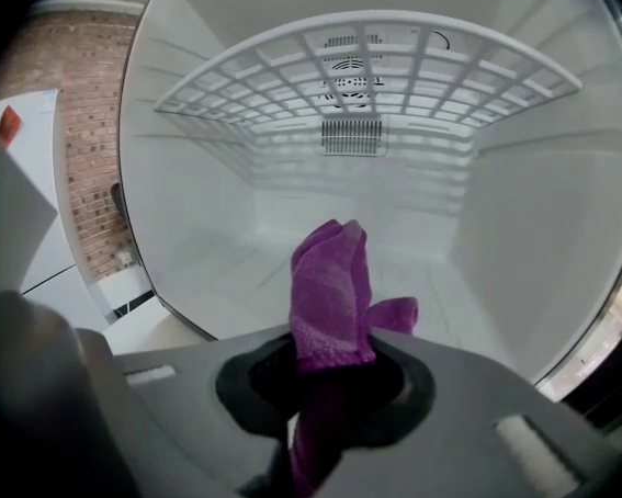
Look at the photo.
(1) Can you measure the cloth at (x=329, y=293) to point (x=292, y=196), in inches?
Solution: About 8.3 in.
(2) depth of point (x=292, y=196) relative to point (x=193, y=126), how much more
Measure in inches.
Solution: About 4.3 in.
(3) Tell me the distance from the viewpoint to point (x=187, y=285). Measure in inches.
Solution: About 7.0 in.
(4) How much more depth does point (x=230, y=293) have than the cloth at (x=329, y=293), in inches?
Solution: About 3.2 in.
(5) From the camera, how far is point (x=457, y=203), in inches?
Solution: About 6.8 in.
